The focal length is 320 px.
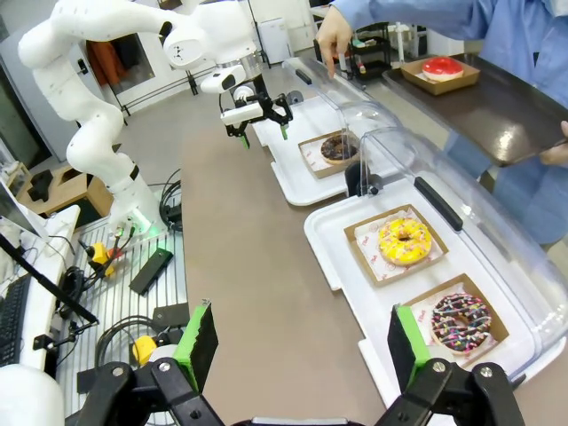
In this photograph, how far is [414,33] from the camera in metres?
2.903

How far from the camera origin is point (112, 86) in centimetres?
343.4

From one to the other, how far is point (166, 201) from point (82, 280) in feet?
1.248

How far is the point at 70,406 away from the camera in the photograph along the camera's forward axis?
1.921 feet

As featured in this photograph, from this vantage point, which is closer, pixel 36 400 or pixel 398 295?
pixel 36 400

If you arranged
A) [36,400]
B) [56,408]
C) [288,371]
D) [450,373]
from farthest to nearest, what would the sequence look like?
[288,371]
[56,408]
[36,400]
[450,373]

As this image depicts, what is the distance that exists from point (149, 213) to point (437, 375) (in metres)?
0.995

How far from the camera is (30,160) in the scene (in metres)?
3.501

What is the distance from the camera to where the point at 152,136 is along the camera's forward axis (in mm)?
3168

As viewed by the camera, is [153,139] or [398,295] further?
[153,139]

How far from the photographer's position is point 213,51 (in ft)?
1.798

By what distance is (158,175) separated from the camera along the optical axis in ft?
8.479

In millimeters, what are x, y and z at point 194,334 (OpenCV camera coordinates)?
(-34, 44, 114)

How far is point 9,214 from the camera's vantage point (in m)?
0.758

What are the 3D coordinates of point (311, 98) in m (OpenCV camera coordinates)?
(0.085, -0.385, 0.978)

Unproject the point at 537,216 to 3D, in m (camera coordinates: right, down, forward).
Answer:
(0.474, -0.006, 0.471)

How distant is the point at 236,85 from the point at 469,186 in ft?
1.475

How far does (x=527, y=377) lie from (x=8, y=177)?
321.3 centimetres

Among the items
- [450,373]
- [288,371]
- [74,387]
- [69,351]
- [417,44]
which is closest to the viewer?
[450,373]

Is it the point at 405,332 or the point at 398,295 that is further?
the point at 398,295

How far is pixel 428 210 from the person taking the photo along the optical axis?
1.864 ft

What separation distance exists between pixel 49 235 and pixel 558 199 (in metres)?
1.463

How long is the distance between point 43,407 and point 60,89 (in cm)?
70.1
